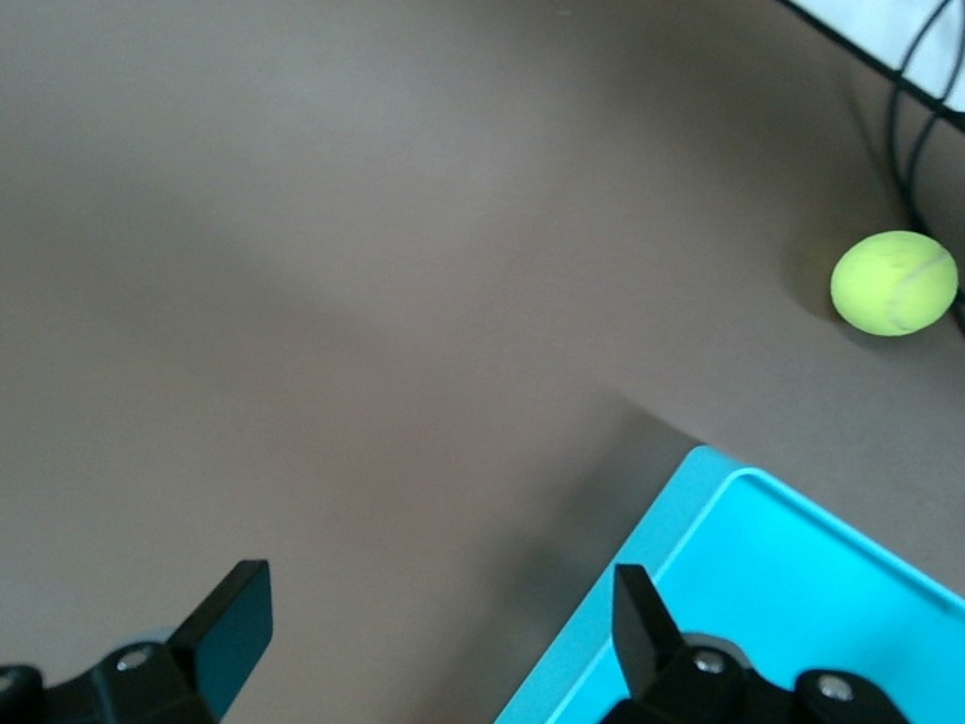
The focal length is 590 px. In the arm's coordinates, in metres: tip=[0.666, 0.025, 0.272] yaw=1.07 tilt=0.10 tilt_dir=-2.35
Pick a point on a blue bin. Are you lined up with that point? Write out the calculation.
Blue bin: pixel (751, 566)
Spot straight below the gripper: (502, 411)
Gap right in the picture: about 0.187 m
Gap up in the picture: about -0.118 m
Picture right, in the arm's axes = (cos(yaw), sin(yaw)) = (cos(1.07), sin(1.07)) = (0.480, 0.877)
Picture up, in the arm's axes = (-sin(yaw), cos(yaw)) = (-0.877, 0.480)
Move = gap right * picture right + gap up * picture up = 0.187 * (0.480, 0.877) + (-0.118) * (-0.877, 0.480) = (0.193, 0.107) m
Goal = tip + move = (0.666, 0.025) + (0.193, 0.107) = (0.859, 0.132) m
Length of the move = sqrt(0.193^2 + 0.107^2) = 0.221 m
Lined up (within 0.02 m)? 0.221 >= 0.02, so no
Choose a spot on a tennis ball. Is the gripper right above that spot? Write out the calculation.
Tennis ball: pixel (896, 279)
Spot straight below the gripper: (502, 411)
Gap right in the picture: about 0.245 m
Gap up in the picture: about 0.092 m
Picture right, in the arm's axes = (cos(yaw), sin(yaw)) = (cos(1.07), sin(1.07)) = (0.480, 0.877)
Picture up, in the arm's axes = (-sin(yaw), cos(yaw)) = (-0.877, 0.480)
Move = gap right * picture right + gap up * picture up = 0.245 * (0.480, 0.877) + 0.092 * (-0.877, 0.480) = (0.037, 0.259) m
Goal = tip + move = (0.666, 0.025) + (0.037, 0.259) = (0.703, 0.284) m
Length of the move = sqrt(0.037^2 + 0.259^2) = 0.262 m
Lined up (within 0.02 m)? 0.262 >= 0.02, so no
